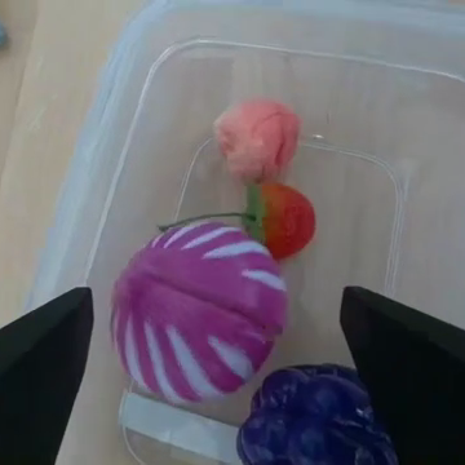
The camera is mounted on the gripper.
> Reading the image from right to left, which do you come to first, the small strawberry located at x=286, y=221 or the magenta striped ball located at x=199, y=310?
The small strawberry
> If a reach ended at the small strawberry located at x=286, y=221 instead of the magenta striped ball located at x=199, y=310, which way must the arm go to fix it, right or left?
Left
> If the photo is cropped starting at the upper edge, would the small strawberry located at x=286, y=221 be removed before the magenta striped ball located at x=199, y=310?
Yes
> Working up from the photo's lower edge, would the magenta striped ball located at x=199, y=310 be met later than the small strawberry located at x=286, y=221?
No
